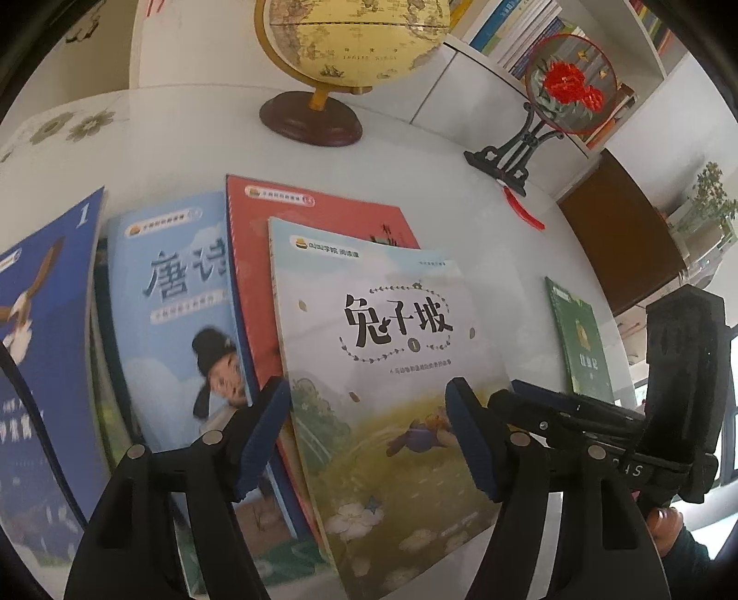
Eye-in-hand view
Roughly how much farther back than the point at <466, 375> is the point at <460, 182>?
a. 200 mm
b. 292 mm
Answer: a
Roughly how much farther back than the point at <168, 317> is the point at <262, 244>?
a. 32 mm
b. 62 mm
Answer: a
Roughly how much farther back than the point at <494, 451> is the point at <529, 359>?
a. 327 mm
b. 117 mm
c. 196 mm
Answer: c
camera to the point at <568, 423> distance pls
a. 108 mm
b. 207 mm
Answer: a
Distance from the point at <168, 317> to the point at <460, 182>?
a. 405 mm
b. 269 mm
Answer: a
